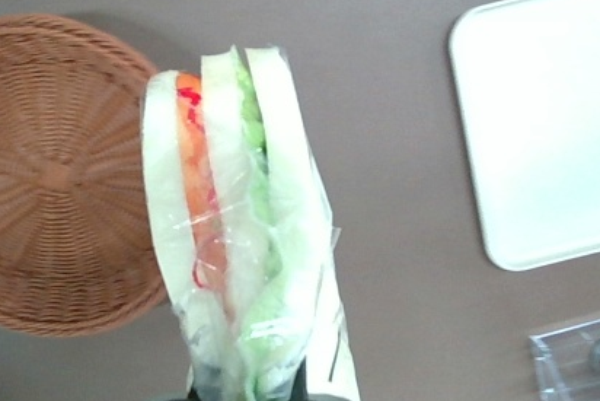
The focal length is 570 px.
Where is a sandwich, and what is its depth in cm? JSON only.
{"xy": [239, 235], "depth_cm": 13.4}
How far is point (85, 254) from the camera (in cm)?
55.8
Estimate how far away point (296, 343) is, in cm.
12.9
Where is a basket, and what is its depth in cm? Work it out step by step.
Position in the image: (6, 169)
Endpoints: (13, 17), (26, 331)
Size in the image = sqrt((26 - 13)**2 + (331 - 17)**2) = 314 px
Physical size ~ 28.6 cm
Distance = focal length * physical size / size in the image = 570 * 28.6 / 314 = 51.9 cm
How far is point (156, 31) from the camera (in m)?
0.522
